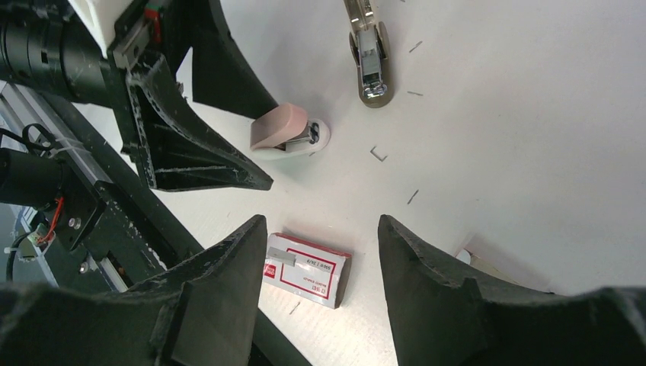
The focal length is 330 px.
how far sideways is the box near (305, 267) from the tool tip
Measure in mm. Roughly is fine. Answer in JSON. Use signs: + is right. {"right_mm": -13}
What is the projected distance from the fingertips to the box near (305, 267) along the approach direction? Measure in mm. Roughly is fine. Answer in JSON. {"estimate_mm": 22}
